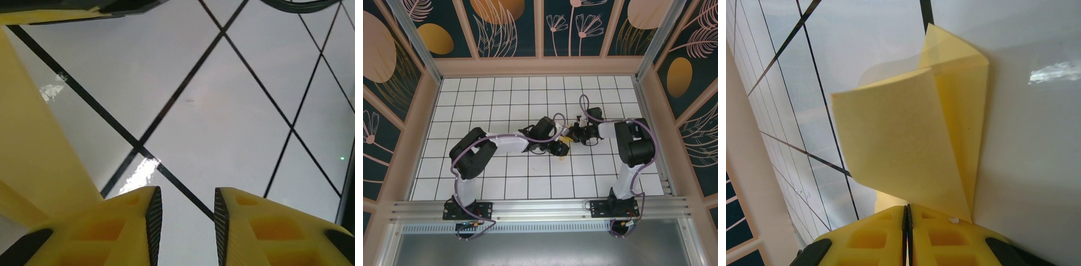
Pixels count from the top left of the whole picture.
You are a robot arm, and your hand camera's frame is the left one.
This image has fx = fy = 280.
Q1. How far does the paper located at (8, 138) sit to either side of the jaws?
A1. 7.0cm left

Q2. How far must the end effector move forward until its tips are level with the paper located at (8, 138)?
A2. Roughly 2.0cm

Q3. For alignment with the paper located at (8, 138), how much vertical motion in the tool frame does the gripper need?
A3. 1.0cm up

